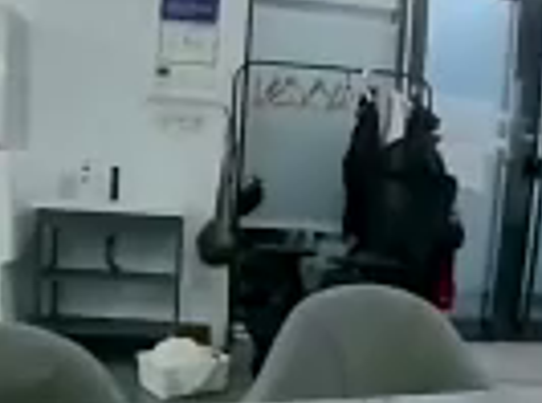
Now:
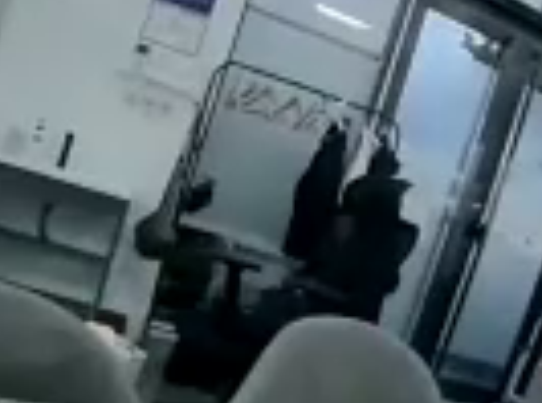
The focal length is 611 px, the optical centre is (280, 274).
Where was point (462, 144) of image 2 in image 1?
[501, 83]
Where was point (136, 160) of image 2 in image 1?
[182, 177]
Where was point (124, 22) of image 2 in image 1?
[140, 50]
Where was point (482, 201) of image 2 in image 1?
[535, 134]
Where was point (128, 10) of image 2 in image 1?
[141, 37]
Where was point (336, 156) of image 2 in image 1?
[371, 126]
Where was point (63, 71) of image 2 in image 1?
[95, 110]
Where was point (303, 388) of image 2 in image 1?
[329, 359]
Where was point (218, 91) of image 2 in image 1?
[243, 92]
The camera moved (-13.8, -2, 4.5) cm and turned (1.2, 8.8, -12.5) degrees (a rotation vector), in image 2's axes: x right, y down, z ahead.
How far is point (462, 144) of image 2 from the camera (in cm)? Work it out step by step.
In image 1: (501, 83)
Lens distortion: too large to triangulate
Depth ≈ 376.4 cm
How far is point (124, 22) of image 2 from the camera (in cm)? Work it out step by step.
In image 1: (140, 50)
Lens distortion: too large to triangulate
Depth ≈ 282.8 cm
